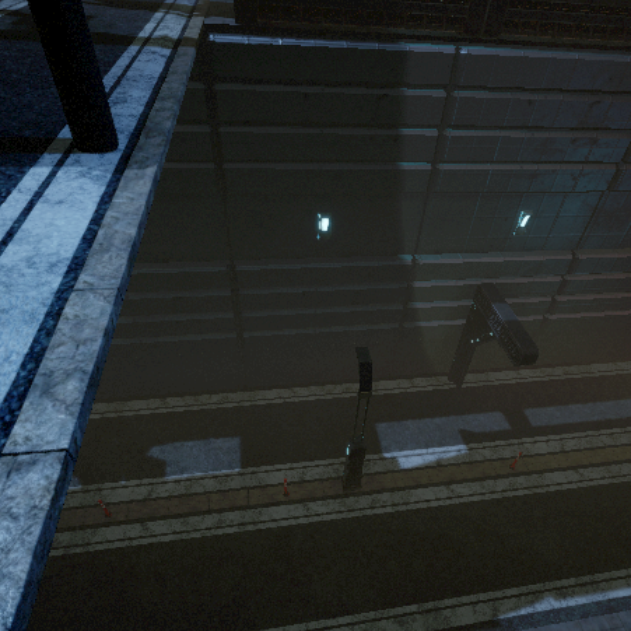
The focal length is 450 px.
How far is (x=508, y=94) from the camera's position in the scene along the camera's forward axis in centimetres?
1199

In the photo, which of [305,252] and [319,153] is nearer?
[319,153]

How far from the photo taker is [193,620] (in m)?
11.8

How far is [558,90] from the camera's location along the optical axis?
39.5 ft

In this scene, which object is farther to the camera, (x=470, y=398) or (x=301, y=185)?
(x=470, y=398)

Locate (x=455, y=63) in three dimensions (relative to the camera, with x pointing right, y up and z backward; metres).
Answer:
(3.57, 6.29, -11.61)

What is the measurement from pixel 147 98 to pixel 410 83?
749 centimetres

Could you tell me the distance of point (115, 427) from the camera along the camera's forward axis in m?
16.7

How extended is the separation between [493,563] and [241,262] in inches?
482

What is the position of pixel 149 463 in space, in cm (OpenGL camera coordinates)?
(-570, -517, -1551)

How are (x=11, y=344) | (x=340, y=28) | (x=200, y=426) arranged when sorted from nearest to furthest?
(x=11, y=344), (x=340, y=28), (x=200, y=426)

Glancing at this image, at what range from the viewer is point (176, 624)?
11.7 meters

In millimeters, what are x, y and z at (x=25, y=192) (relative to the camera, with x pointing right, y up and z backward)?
(-2457, 1030, -4099)

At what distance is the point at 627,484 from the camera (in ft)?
49.3

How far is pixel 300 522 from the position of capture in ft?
45.6

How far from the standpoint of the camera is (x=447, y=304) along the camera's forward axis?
16.4m

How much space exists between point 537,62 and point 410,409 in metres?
12.0

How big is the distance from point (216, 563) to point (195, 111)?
12328 mm

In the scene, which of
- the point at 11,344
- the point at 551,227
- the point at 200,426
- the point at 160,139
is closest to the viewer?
the point at 11,344

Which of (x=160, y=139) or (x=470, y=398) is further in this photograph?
(x=470, y=398)

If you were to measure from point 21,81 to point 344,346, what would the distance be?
1272cm

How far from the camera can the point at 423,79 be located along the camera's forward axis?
11493 mm

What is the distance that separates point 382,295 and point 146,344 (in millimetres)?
8389
